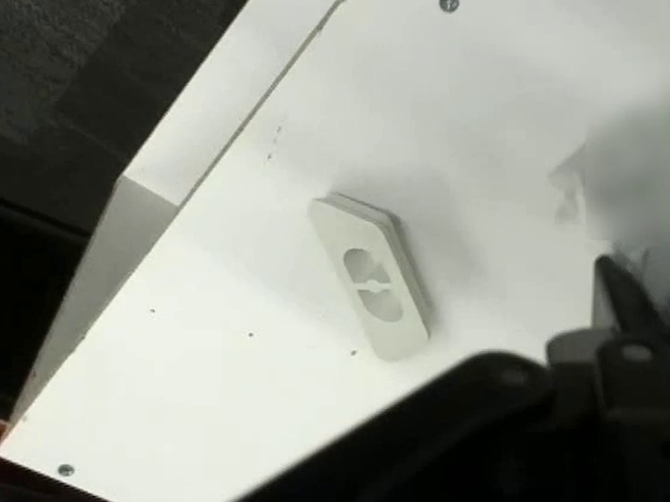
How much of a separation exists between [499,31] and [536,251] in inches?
4.22

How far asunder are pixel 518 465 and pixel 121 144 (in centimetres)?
111.7

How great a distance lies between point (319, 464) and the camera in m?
0.102

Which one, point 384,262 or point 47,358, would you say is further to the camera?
point 47,358

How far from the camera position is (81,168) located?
3.926ft

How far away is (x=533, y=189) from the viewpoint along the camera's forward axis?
38.5 centimetres

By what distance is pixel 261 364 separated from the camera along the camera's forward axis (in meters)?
0.432

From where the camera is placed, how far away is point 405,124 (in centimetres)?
37.0

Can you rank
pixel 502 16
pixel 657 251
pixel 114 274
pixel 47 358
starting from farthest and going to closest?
1. pixel 114 274
2. pixel 47 358
3. pixel 502 16
4. pixel 657 251

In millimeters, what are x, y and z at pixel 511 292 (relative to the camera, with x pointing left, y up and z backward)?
(-85, -20, -413)

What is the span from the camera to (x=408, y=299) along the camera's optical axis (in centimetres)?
40.2

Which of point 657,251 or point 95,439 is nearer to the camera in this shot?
point 657,251

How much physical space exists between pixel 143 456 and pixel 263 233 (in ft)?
0.468

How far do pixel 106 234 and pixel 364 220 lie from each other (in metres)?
0.295

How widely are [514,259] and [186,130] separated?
344 millimetres

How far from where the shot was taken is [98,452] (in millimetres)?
458

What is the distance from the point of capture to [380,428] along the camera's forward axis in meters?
0.108

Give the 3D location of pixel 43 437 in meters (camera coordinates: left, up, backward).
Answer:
(0.138, -0.091, -0.453)

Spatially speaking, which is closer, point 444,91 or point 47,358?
point 444,91

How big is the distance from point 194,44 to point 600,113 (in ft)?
2.700

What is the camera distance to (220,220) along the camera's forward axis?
39.4 centimetres

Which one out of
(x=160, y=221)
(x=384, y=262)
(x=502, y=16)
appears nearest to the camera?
(x=502, y=16)

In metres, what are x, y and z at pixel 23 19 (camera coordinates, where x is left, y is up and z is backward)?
(0.356, 0.270, -1.108)
